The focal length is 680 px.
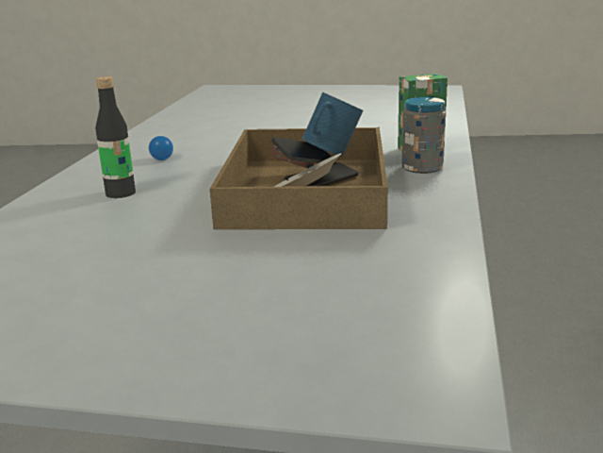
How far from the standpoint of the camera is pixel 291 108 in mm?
2039

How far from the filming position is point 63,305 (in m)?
0.943

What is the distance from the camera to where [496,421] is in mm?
685

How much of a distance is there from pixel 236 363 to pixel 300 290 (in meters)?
0.194

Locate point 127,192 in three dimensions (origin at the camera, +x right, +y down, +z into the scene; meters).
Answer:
(-0.345, -0.066, 1.348)

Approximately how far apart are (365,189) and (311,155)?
0.810 ft

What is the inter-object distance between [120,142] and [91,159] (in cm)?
32.6

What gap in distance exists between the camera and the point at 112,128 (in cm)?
129.3

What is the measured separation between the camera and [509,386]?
6.053 ft

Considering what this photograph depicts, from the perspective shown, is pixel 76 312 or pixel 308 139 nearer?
pixel 76 312

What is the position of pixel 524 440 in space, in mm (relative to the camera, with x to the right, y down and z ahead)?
(540, 517, 1646)

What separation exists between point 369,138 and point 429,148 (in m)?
0.154

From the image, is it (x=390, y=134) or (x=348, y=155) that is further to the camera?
(x=390, y=134)

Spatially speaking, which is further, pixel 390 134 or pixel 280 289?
pixel 390 134

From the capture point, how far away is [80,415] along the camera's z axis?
0.728 metres

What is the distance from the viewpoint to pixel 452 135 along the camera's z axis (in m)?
1.692

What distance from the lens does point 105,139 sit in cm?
129.8

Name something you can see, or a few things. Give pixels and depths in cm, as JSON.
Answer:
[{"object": "plate", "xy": [311, 175], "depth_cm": 120.7}, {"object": "jar", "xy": [423, 135], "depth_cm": 138.6}, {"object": "mug", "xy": [332, 125], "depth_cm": 132.5}, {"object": "ball", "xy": [160, 147], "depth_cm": 154.1}]
